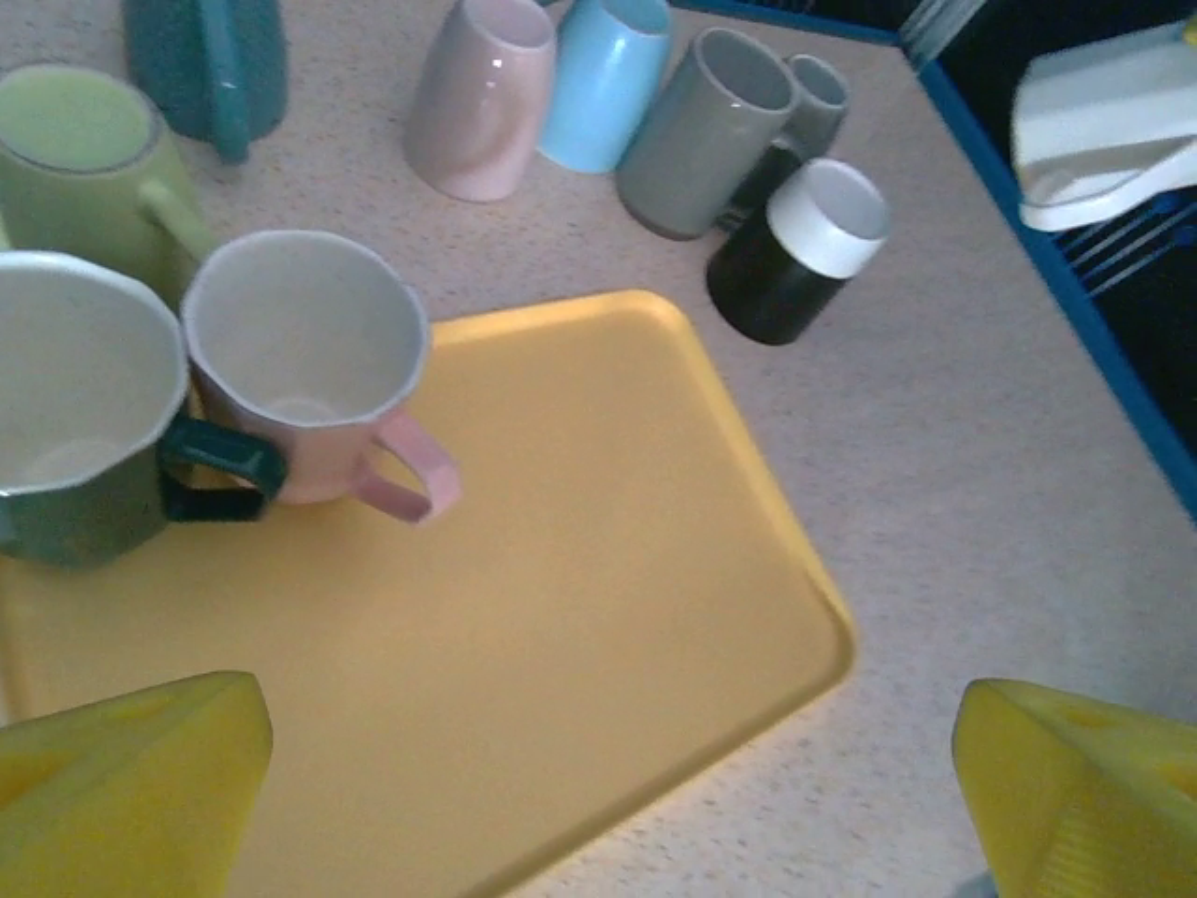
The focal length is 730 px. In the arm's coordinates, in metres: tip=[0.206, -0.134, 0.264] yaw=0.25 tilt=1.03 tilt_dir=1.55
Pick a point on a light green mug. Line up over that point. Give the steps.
Light green mug: at (85, 158)
Where the gripper would land: (363, 802)
Error right in the image ≈ -0.145 m
Error up in the image ≈ 0.204 m
Image right, in the arm's axes = (cos(yaw), sin(yaw)) = (cos(0.25), sin(0.25)) = (0.969, 0.247)
Image up, in the arm's axes = (-sin(yaw), cos(yaw)) = (-0.247, 0.969)
Move = error right × image right + error up × image up = -0.145 × (0.969, 0.247) + 0.204 × (-0.247, 0.969) = (-0.191, 0.162) m
New position = tip + move = (0.206, -0.134) + (-0.191, 0.162) = (0.015, 0.028) m
Length of the move = √((-0.191)² + 0.162²) = 0.250 m
Already lined up (within 0.02 m)? 0.250 ≥ 0.02, so no
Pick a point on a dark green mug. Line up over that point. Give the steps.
Dark green mug: at (75, 440)
Where the gripper would land: (363, 802)
Error right in the image ≈ -0.137 m
Error up in the image ≈ 0.127 m
Image right, in the arm's axes = (cos(yaw), sin(yaw)) = (cos(0.25), sin(0.25)) = (0.969, 0.247)
Image up, in the arm's axes = (-sin(yaw), cos(yaw)) = (-0.247, 0.969)
Move = error right × image right + error up × image up = -0.137 × (0.969, 0.247) + 0.127 × (-0.247, 0.969) = (-0.164, 0.089) m
New position = tip + move = (0.206, -0.134) + (-0.164, 0.089) = (0.042, -0.045) m
Length of the move = √((-0.164)² + 0.089²) = 0.187 m
Already lined up (within 0.02 m)? 0.187 ≥ 0.02, so no
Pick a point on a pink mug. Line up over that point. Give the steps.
Pink mug: at (309, 365)
Where the gripper would land: (363, 802)
Error right in the image ≈ -0.056 m
Error up in the image ≈ 0.166 m
Image right, in the arm's axes = (cos(yaw), sin(yaw)) = (cos(0.25), sin(0.25)) = (0.969, 0.247)
Image up, in the arm's axes = (-sin(yaw), cos(yaw)) = (-0.247, 0.969)
Move = error right × image right + error up × image up = -0.056 × (0.969, 0.247) + 0.166 × (-0.247, 0.969) = (-0.095, 0.147) m
New position = tip + move = (0.206, -0.134) + (-0.095, 0.147) = (0.111, 0.013) m
Length of the move = √((-0.095)² + 0.147²) = 0.175 m
Already lined up (within 0.02 m)? 0.175 ≥ 0.02, so no
